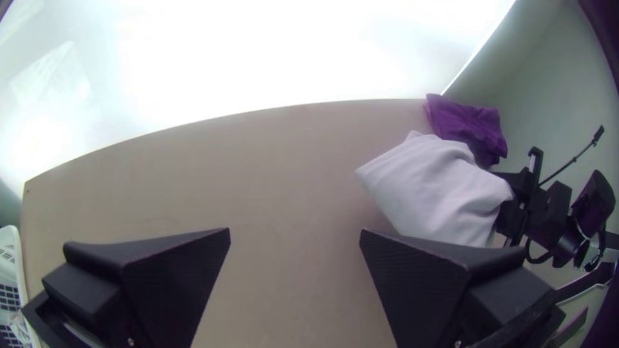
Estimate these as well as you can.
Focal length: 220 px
<question>Which is farther away in this picture, the spot at pixel (121,200) or the spot at pixel (218,118)? Answer in a sentence.</question>
<answer>In terms of distance to the camera, between the spot at pixel (121,200) and the spot at pixel (218,118) the larger belongs to the spot at pixel (218,118).</answer>
<question>What's the length of the vector from the spot at pixel (118,83) to the spot at pixel (191,191)? Answer in a sentence.</question>
<answer>In the real scene, the spot at pixel (118,83) and the spot at pixel (191,191) are separated by 371 mm, point to point.</answer>
<question>As seen in the photo, which lies farther from the camera: the spot at pixel (118,83) or the spot at pixel (181,11)? Answer in a sentence.</question>
<answer>Of the spot at pixel (118,83) and the spot at pixel (181,11), the one farther from the camera is the spot at pixel (118,83).</answer>
